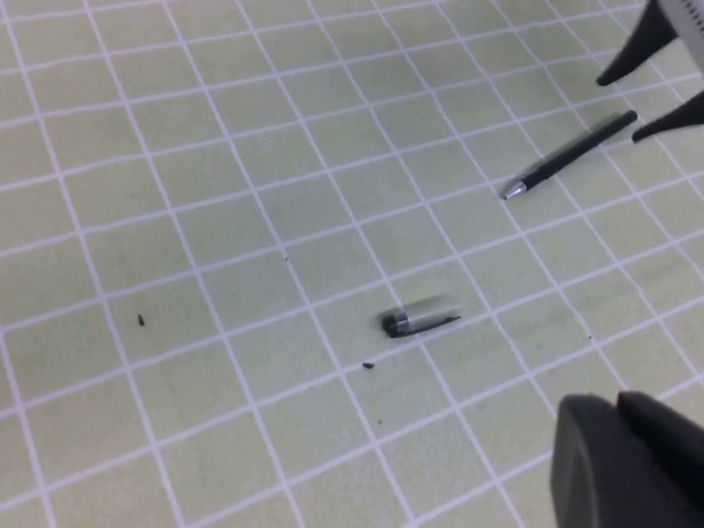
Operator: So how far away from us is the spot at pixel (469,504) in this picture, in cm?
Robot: 29.8 centimetres.
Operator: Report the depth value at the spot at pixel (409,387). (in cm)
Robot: 31.8 centimetres.
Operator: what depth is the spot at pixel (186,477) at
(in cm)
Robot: 27.8 centimetres.
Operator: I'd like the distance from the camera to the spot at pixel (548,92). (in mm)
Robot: 441 millimetres.
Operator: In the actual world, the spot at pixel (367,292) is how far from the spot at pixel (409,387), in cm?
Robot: 5.3 centimetres.
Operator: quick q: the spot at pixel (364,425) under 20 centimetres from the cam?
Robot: Nope.
